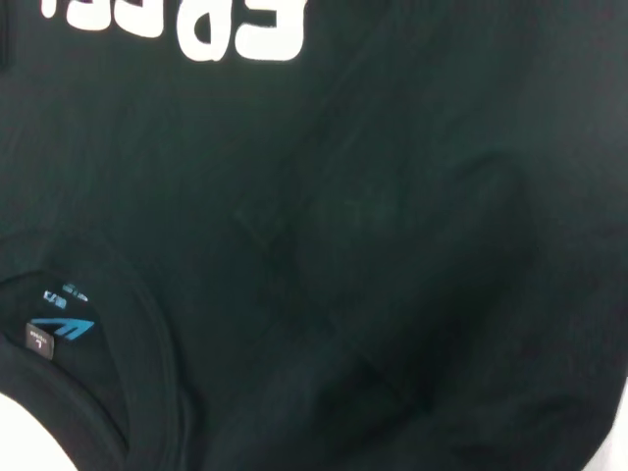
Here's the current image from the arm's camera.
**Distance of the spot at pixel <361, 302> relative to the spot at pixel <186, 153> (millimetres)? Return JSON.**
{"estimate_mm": 113}

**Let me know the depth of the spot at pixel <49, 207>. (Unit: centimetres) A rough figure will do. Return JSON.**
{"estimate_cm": 31}

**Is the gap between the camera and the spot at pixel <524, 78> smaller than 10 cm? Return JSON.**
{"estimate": false}

